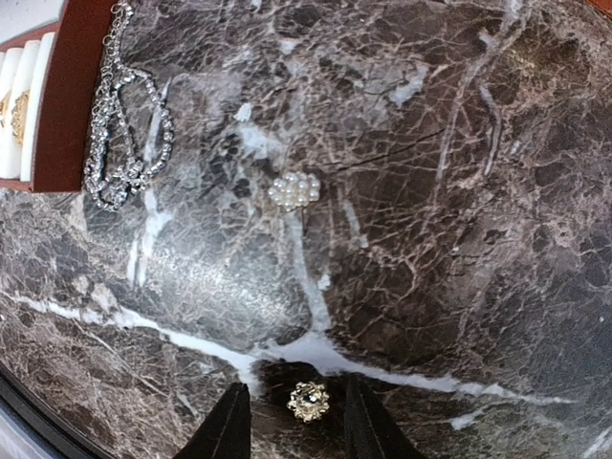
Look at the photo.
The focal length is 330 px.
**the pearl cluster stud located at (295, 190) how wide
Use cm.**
1.3 cm wide.

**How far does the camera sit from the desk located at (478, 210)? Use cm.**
Depth: 8.2 cm.

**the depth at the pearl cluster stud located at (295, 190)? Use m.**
0.083 m.

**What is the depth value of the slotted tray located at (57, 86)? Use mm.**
Close to 86 mm.

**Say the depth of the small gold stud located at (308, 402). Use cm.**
It's about 9.3 cm away.

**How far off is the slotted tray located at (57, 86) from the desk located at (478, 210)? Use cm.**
Looks like 14.2 cm.

